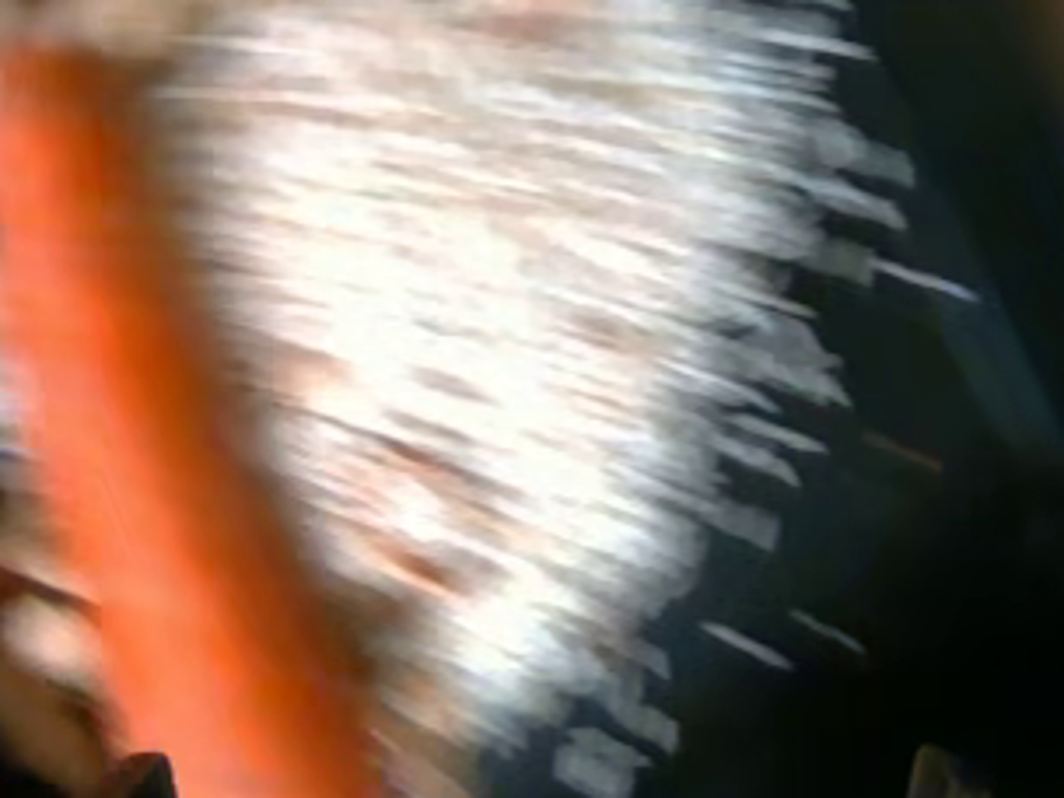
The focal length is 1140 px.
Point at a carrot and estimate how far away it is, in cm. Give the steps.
Location: (236, 687)
Edges: (64, 545), (250, 472)
Size in the image = sqrt((250 - 64)^2 + (545 - 472)^2) = 200 px
Real size ≈ 2.8 cm
Depth = focal length * real size / size in the image = 1140 * 2.8 / 200 = 16.0 cm
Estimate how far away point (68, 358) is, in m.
0.153
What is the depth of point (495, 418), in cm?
18.1
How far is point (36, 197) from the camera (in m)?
0.150
